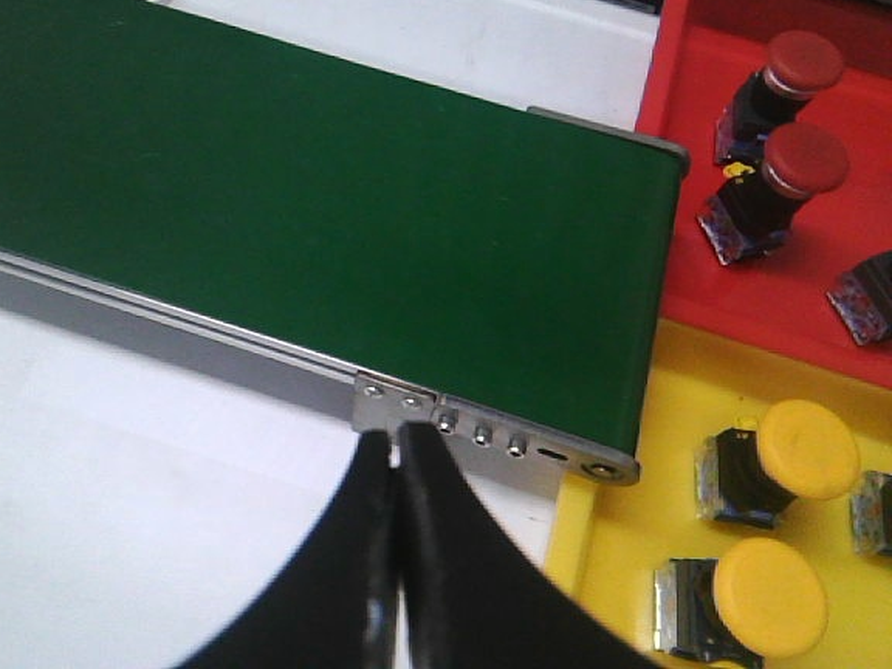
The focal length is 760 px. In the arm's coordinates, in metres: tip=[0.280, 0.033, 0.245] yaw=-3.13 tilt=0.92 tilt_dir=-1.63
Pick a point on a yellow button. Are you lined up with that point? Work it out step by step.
Yellow button: pixel (770, 598)
Going straight down, the gripper lands at: (362, 657)
Offset right in the picture ≈ 0.135 m
Offset up in the picture ≈ 0.009 m
Picture right, in the arm's axes = (cos(yaw), sin(yaw)) = (cos(-3.13), sin(-3.13)) = (-1.000, -0.012)
Picture up, in the arm's axes = (-sin(yaw), cos(yaw)) = (0.012, -1.000)
Move = offset right · picture right + offset up · picture up = 0.135 · (-1.000, -0.012) + 0.009 · (0.012, -1.000) = (-0.135, -0.011) m
Target = tip + move = (0.280, 0.033) + (-0.135, -0.011) = (0.145, 0.022) m
Length of the move = √((-0.135)² + (-0.011)²) = 0.135 m
Lined up (within 0.02 m)? 0.135 ≥ 0.02, so no
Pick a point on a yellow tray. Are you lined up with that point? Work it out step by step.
Yellow tray: pixel (615, 536)
Going straight down, the gripper lands at: (362, 657)
Offset right in the picture ≈ 0.112 m
Offset up in the picture ≈ 0.047 m
Picture right, in the arm's axes = (cos(yaw), sin(yaw)) = (cos(-3.13), sin(-3.13)) = (-1.000, -0.012)
Picture up, in the arm's axes = (-sin(yaw), cos(yaw)) = (0.012, -1.000)
Move = offset right · picture right + offset up · picture up = 0.112 · (-1.000, -0.012) + 0.047 · (0.012, -1.000) = (-0.111, -0.048) m
Target = tip + move = (0.280, 0.033) + (-0.111, -0.048) = (0.169, -0.015) m
Length of the move = √((-0.111)² + (-0.048)²) = 0.121 m
Lined up (within 0.02 m)? 0.121 ≥ 0.02, so no
